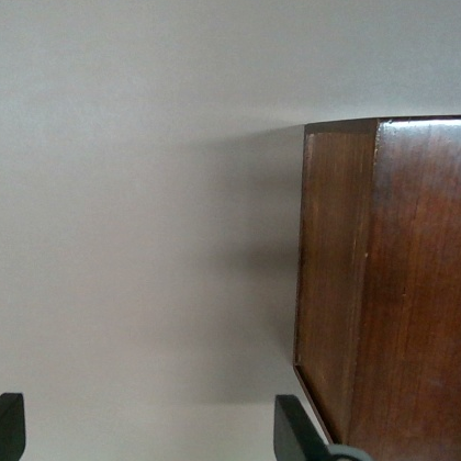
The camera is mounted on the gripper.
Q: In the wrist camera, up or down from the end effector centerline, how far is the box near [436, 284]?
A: 1.8 cm up
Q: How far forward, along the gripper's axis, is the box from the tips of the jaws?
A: 21.2 cm
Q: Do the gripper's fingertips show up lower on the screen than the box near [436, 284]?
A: yes
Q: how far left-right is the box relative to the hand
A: 24.0 cm right
